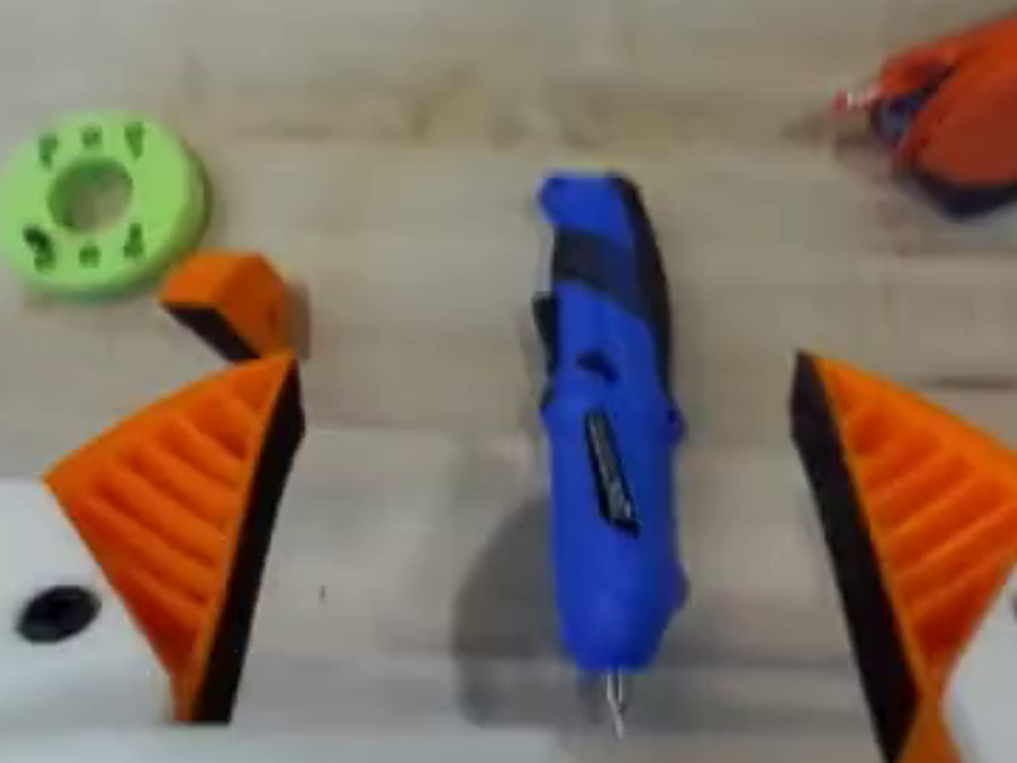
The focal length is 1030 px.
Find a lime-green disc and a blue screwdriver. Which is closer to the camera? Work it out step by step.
Lime-green disc: at (100, 207), depth ~ 46.7 cm
Blue screwdriver: at (603, 306), depth ~ 40.8 cm
Compare the depths: 40.8 < 46.7
Answer: blue screwdriver
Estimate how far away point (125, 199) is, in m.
0.47
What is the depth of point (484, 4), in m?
0.50
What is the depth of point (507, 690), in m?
0.40
